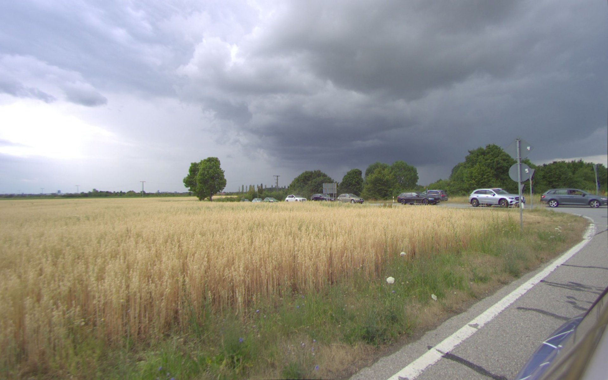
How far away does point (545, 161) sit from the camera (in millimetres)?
58817

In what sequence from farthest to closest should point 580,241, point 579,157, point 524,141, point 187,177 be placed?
point 579,157, point 187,177, point 524,141, point 580,241

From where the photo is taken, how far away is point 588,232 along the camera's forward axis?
32.6ft

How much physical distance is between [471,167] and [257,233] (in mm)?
59042

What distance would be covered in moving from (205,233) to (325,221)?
10.2ft

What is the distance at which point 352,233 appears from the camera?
6.67 metres

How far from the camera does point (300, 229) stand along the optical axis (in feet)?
21.1

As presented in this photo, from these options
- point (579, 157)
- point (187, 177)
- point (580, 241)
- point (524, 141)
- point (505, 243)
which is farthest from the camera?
point (579, 157)

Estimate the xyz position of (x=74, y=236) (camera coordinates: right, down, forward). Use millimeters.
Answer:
(-3255, 688, 4540)

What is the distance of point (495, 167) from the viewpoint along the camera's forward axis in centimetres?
5509

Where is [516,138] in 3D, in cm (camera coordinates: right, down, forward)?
(694, -148, 1007)

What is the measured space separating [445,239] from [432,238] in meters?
0.90

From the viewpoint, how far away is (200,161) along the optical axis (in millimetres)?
56350

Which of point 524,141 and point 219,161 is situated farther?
point 219,161

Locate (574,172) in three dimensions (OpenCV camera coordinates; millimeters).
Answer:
(47450, -2369, 54397)

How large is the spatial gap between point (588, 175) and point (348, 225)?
231 feet

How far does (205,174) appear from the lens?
53.9 metres

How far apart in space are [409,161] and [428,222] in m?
60.8

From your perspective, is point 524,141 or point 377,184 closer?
point 524,141

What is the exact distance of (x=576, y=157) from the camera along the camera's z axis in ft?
216

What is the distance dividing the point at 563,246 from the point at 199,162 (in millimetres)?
55293

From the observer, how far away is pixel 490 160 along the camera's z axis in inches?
2186

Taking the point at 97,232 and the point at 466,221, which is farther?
the point at 466,221
